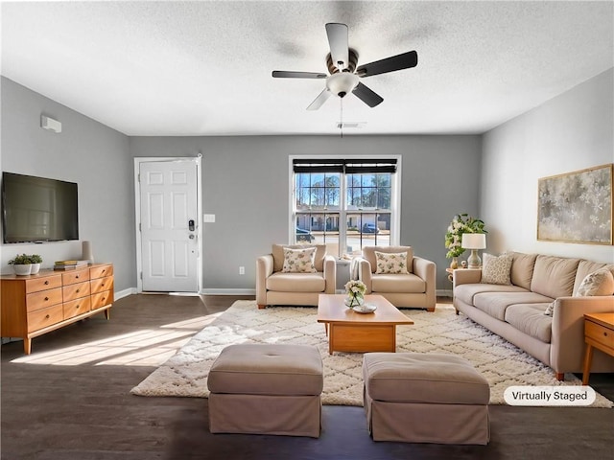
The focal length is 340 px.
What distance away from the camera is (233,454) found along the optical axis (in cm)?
179

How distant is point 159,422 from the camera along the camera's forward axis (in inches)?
81.9

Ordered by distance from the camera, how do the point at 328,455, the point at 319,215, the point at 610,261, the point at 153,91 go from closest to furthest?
the point at 328,455, the point at 610,261, the point at 153,91, the point at 319,215

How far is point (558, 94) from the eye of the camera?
3.75 metres

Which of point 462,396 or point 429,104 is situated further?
point 429,104

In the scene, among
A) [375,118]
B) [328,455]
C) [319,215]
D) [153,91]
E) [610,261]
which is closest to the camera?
[328,455]

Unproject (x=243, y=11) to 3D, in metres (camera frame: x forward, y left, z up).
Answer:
(2.30, 0.43, 1.47)

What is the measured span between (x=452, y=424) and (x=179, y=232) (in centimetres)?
490

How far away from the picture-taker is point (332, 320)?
2980 millimetres

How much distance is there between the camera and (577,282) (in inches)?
123

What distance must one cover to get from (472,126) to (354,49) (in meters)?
3.02

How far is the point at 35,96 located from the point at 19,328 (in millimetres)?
2428

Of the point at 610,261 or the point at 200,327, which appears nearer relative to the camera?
the point at 610,261

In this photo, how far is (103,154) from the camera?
16.3ft

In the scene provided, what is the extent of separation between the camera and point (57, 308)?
3391mm

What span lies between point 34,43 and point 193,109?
1776 millimetres

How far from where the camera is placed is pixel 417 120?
187 inches

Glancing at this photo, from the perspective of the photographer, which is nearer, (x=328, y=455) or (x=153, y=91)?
(x=328, y=455)

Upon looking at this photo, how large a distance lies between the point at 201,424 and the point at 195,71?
291 cm

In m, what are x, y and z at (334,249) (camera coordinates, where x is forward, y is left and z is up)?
(5.79, -0.46, -0.33)

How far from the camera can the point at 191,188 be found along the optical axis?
5.64 m

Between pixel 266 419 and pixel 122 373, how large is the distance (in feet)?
4.89

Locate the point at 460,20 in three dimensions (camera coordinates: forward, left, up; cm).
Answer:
(238, -106, 145)
